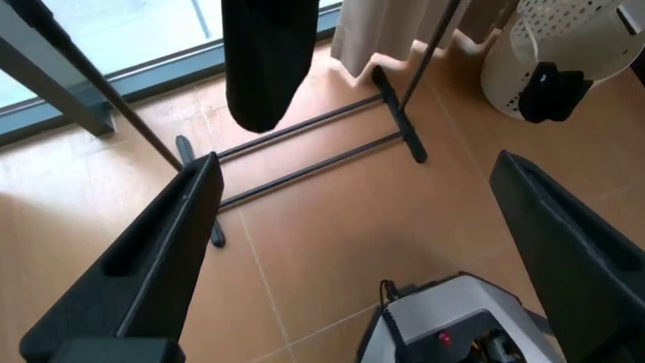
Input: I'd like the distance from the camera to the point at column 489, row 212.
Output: 126.6 centimeters
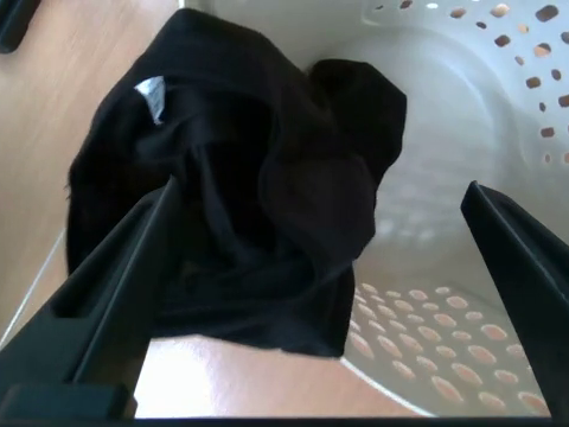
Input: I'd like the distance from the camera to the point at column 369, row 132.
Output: 46.3 centimeters
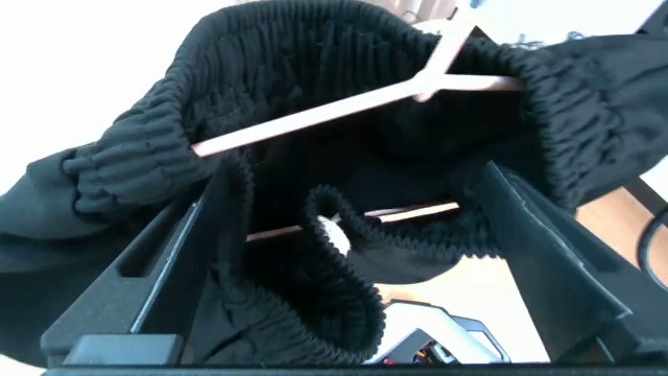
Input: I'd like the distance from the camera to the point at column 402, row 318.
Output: 96.6 centimeters
